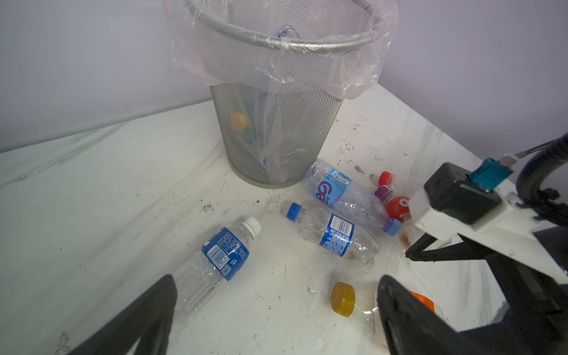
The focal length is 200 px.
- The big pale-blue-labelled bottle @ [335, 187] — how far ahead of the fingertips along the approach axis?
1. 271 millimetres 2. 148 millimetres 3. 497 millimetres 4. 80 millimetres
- 1.
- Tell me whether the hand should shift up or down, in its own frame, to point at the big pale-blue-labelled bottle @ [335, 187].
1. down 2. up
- 1.
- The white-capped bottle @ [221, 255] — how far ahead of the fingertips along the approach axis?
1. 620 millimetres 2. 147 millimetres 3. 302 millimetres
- 2.
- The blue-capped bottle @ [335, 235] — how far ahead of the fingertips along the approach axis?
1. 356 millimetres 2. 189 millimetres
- 2.
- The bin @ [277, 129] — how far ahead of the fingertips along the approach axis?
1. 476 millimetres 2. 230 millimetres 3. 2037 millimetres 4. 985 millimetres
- 2.
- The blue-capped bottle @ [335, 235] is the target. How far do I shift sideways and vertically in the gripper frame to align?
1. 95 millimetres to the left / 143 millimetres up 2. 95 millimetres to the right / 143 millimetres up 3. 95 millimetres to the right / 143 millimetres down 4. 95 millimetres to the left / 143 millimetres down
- 3.
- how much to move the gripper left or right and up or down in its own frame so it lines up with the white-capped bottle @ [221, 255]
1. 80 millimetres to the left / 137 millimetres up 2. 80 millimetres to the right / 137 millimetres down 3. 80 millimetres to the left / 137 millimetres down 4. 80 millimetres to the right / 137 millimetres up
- 3.
